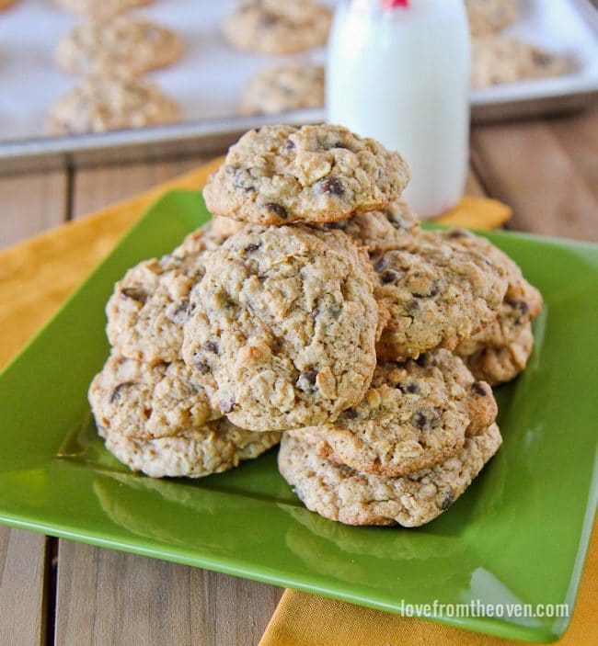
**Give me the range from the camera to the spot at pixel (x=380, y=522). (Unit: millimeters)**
approximately 418 millimeters

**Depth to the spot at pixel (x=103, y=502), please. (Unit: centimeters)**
approximately 43 centimeters

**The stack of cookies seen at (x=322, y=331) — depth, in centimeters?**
approximately 40 centimeters

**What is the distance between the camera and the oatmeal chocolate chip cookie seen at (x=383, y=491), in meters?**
approximately 0.42 meters

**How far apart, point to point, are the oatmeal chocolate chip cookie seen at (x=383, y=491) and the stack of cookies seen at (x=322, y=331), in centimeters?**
approximately 6 centimeters

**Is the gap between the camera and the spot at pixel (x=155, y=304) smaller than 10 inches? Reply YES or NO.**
NO

